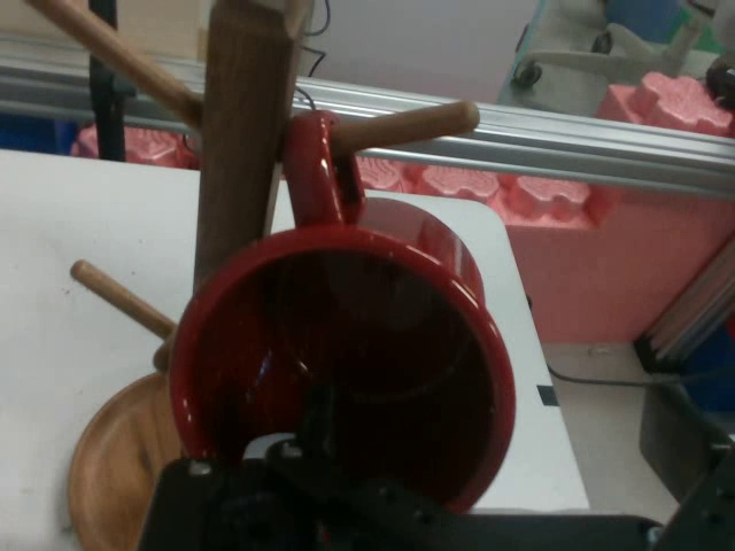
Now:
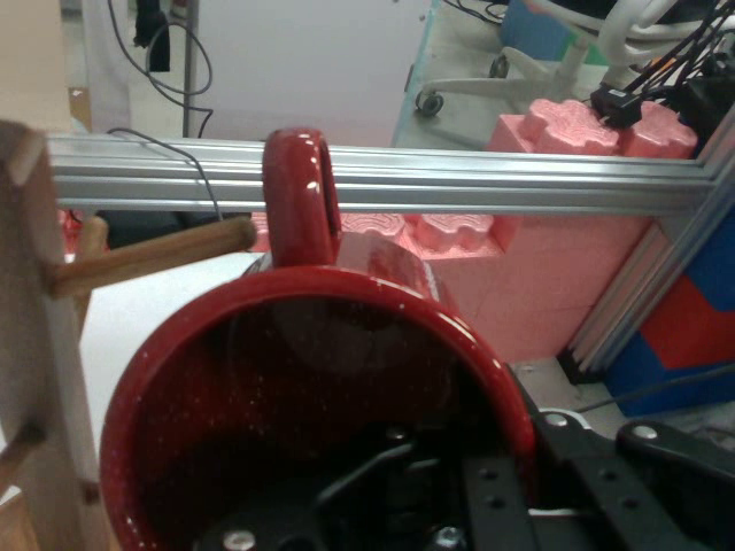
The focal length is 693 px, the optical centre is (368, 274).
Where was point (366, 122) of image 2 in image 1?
[472, 80]
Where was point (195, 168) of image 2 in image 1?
[309, 106]
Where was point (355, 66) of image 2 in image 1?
[469, 21]
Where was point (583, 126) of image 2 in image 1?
[697, 104]
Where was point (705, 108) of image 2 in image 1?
out of view
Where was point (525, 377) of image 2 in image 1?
[598, 358]
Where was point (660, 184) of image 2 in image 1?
out of view
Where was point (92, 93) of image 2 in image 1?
hidden
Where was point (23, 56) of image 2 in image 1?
out of view
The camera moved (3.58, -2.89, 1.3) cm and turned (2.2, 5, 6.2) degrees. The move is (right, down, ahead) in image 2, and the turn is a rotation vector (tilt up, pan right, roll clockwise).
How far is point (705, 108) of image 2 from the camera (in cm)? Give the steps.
Same point in image 1: out of view, so can't triangulate
Depth by eye ≈ 107.0 cm
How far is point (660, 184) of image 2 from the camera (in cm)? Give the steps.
Same point in image 1: out of view, so can't triangulate
Depth by eye ≈ 98.5 cm
